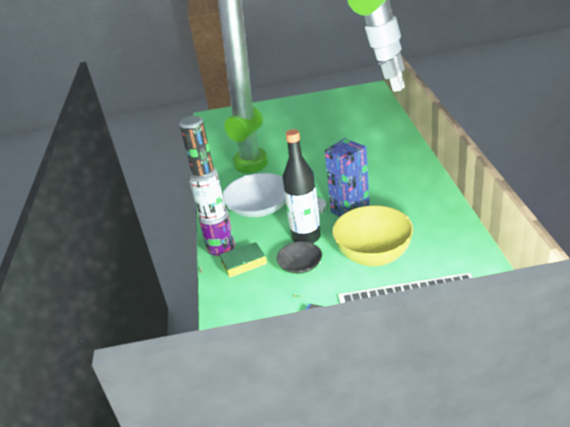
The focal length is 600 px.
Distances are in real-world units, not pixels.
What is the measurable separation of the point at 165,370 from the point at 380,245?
929mm

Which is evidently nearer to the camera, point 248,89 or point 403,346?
point 403,346

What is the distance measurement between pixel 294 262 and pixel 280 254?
0.124 ft

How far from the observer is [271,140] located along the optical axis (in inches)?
78.04

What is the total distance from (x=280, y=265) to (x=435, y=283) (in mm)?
361

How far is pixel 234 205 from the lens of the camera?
168.1 centimetres

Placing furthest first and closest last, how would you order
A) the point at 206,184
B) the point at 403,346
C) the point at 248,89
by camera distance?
the point at 248,89, the point at 206,184, the point at 403,346

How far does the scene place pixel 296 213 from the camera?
1465 millimetres

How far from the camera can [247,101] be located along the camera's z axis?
171.9cm

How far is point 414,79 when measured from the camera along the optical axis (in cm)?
185.6

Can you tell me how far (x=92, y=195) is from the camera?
1854 mm

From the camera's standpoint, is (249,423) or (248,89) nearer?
(249,423)

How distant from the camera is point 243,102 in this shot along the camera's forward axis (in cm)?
171.6

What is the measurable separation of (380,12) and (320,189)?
546 millimetres

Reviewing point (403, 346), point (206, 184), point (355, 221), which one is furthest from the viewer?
point (355, 221)

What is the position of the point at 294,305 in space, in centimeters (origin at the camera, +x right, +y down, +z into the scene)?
(2.1, 20.6, 135.1)

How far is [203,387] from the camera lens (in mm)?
645

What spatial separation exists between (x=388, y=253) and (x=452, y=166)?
17.18 inches

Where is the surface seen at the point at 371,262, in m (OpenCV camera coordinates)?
(0.197, 0.112, 1.364)

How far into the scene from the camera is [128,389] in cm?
63.1

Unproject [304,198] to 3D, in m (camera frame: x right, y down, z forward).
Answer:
(0.046, -0.035, 1.437)

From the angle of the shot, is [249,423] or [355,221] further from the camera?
[355,221]

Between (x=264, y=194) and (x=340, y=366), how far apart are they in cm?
109.4
